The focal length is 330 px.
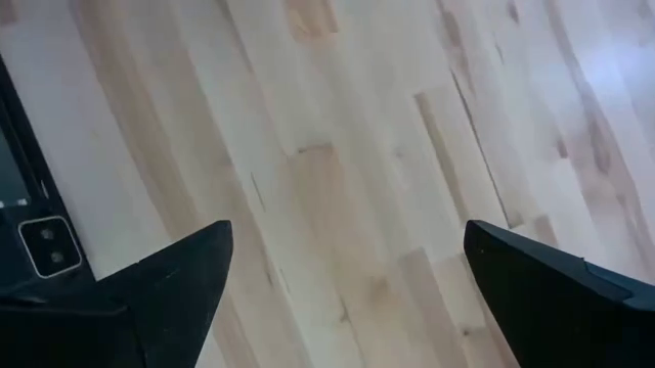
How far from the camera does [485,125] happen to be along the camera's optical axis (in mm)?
322

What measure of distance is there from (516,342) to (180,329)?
3.28 inches

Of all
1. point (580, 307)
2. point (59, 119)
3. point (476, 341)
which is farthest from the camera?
point (476, 341)

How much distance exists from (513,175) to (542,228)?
6.2 centimetres

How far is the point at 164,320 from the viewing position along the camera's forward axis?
0.069m

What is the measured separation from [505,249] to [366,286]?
0.232 meters

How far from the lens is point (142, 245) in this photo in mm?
282

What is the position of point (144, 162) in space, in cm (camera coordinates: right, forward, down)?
(-15.7, 28.3, -1.9)

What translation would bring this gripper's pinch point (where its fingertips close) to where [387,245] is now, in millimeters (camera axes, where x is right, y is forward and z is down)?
(45, 200, 38)

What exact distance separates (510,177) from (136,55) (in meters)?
0.360

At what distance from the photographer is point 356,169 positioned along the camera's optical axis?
1.003 ft

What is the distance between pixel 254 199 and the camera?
0.294 meters

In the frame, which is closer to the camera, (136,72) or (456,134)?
(136,72)

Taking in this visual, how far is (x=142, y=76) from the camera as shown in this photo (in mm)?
284

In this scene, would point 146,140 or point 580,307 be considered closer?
point 580,307

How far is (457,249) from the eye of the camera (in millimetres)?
317

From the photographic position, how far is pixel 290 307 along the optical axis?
297 millimetres

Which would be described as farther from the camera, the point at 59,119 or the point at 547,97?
the point at 547,97

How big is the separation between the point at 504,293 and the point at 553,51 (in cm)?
34.3

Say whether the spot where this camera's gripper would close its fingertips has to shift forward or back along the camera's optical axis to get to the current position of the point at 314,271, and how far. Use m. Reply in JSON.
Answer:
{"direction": "forward", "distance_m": 0.191}

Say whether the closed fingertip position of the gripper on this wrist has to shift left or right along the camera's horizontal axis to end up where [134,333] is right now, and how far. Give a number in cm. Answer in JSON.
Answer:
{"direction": "left", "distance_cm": 4.6}

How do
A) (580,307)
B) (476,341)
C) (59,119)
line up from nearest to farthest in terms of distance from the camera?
(580,307) < (59,119) < (476,341)

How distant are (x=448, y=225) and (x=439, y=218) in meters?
0.012

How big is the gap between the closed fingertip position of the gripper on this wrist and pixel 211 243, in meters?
0.046

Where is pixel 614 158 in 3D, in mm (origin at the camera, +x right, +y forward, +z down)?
(295, 338, -26)

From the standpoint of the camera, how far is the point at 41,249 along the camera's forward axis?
0.232 meters

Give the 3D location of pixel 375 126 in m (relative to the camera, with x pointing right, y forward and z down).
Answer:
(0.044, 0.308, -0.054)
